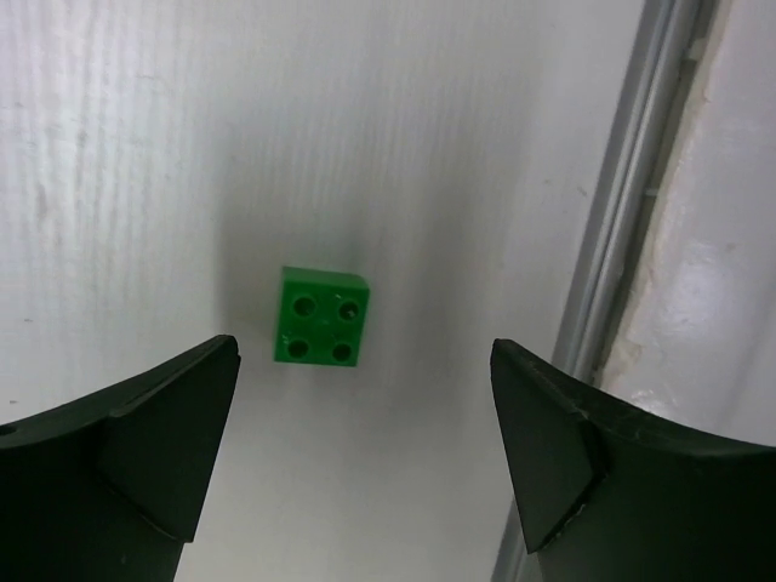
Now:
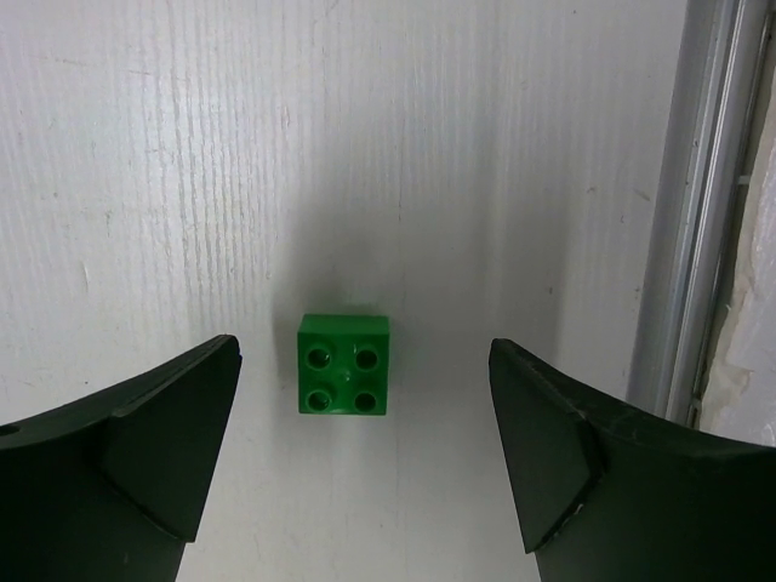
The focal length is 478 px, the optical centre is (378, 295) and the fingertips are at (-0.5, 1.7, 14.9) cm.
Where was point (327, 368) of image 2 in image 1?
[310, 317]
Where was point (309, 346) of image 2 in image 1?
[295, 294]
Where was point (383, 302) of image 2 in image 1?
[360, 261]
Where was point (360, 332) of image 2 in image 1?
[344, 286]
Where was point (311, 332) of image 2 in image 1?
[297, 282]
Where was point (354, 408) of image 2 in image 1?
[331, 357]
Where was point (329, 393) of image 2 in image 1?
[309, 341]
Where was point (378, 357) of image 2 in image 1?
[359, 309]
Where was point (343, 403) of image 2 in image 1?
[321, 352]
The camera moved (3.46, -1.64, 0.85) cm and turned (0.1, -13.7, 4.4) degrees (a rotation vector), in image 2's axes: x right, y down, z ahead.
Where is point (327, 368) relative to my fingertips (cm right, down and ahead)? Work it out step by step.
Match in image 1: (310, 317)
Lens distortion: small
Corrected for the turn = (310, 317) rotated by (-0.1, 13.7, -4.4) degrees = (427, 318)
Shift in x = 427 - 327 = 100 px
Pixels from centre = 427 - 378 = 49 px
Depth = (focal length * move right - pixels from centre * move ahead) / shift = (478 * 3.46 - 49 * 0.85) / 100 = (1653.88 - 41.65) / 100 = 1612.23 / 100 = 16.1 cm
Right of the camera = (x - centre x) * depth / focal length = (327 - 378) * 16.1 / 478 = -1.7 cm
Down from the camera = (y - centre y) * depth / focal length = (368 - 295) * 16.1 / 478 = 2.5 cm
Offset = (right, down, depth) - fingertips = (-1.7, 2.5, 16.1) - (-0.5, 1.7, 14.9) = (-1.2, 0.8, 1.2) cm
Is that point where the fingertips would close? maybe
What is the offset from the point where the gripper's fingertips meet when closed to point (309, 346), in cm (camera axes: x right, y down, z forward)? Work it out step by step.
Match in image 1: (295, 294)
Lens distortion: small
Corrected for the turn = (295, 294) rotated by (-0.1, 13.7, -4.4) degrees = (410, 297)
Shift in x = 410 - 309 = 101 px
Pixels from centre = 410 - 378 = 32 px
Depth = (focal length * move right - pixels from centre * move ahead) / shift = (478 * 3.46 - 32 * 0.85) / 101 = (1653.88 - 27.2) / 101 = 1626.68 / 101 = 16.1 cm
Right of the camera = (x - centre x) * depth / focal length = (309 - 378) * 16.1 / 478 = -2.3 cm
Down from the camera = (y - centre y) * depth / focal length = (346 - 295) * 16.1 / 478 = 1.7 cm
Offset = (right, down, depth) - fingertips = (-2.3, 1.7, 16.1) - (-0.5, 1.7, 14.9) = (-1.8, 0.0, 1.2) cm
Is that point where the fingertips would close? maybe
